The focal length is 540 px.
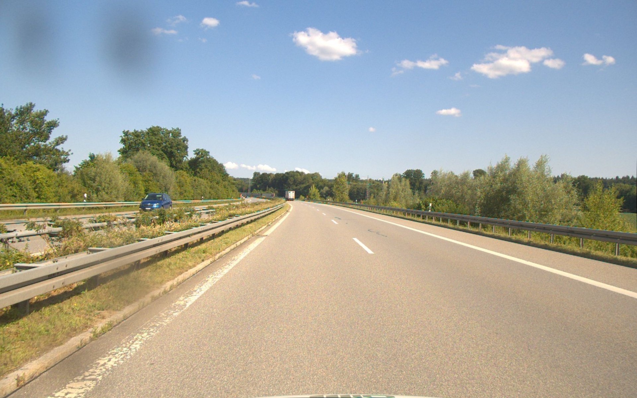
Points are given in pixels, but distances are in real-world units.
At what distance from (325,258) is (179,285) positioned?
5175 mm

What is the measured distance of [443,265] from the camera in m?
12.6

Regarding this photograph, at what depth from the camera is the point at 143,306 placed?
285 inches

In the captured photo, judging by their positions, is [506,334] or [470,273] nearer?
[506,334]

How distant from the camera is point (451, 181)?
53773 millimetres

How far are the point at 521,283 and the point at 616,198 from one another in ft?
51.0

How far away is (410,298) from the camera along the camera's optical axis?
27.7ft

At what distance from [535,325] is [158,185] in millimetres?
65464

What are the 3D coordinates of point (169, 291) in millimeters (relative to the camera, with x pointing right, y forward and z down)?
(-2478, 8590, 1460)

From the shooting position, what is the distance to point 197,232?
13.3m

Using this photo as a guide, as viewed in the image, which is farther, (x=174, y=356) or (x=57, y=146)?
(x=57, y=146)

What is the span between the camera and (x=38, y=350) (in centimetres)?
490

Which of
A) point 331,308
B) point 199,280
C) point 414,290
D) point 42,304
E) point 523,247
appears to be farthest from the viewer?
point 523,247

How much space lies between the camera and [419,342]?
19.1ft

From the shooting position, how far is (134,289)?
8.07 m

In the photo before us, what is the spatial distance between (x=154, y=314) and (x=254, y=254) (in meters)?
7.79

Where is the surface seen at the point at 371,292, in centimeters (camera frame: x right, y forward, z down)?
(79, 885, 152)

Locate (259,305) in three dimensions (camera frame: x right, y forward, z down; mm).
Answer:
(-919, 7680, 1505)

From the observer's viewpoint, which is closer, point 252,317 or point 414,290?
point 252,317

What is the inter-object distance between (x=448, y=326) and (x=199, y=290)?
429 centimetres

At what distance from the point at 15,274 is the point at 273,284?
4527mm

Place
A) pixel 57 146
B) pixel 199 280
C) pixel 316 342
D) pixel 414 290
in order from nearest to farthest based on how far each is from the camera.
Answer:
pixel 316 342 < pixel 414 290 < pixel 199 280 < pixel 57 146

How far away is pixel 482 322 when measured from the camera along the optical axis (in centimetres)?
681
